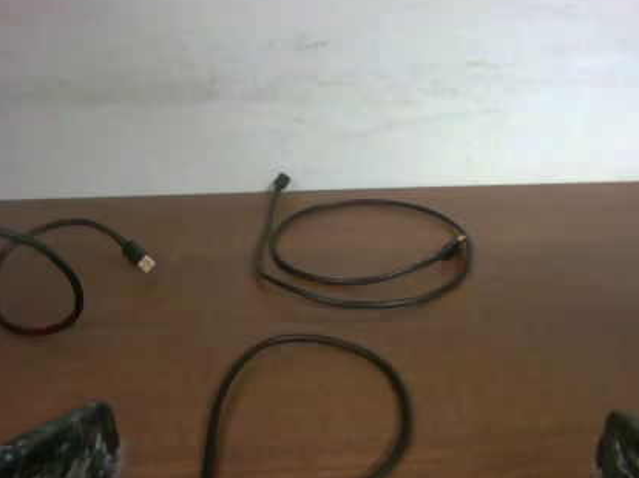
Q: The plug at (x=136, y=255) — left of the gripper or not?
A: Yes
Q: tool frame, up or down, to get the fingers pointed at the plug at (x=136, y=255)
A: down
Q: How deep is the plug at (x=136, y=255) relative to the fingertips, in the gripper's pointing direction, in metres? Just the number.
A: 0.345
